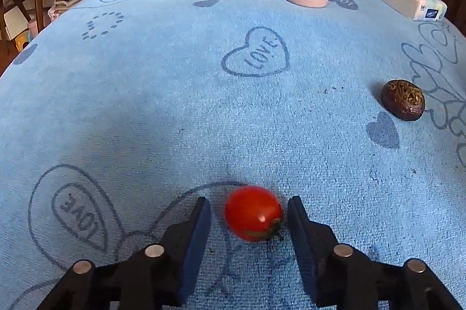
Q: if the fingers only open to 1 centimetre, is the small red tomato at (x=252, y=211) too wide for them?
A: Yes.
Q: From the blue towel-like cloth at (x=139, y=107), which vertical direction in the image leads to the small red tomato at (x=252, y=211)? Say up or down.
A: Down.
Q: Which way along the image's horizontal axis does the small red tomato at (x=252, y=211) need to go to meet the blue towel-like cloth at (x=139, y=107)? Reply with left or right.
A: Left.
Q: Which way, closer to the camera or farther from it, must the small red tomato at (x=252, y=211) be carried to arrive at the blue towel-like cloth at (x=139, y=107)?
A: Farther.
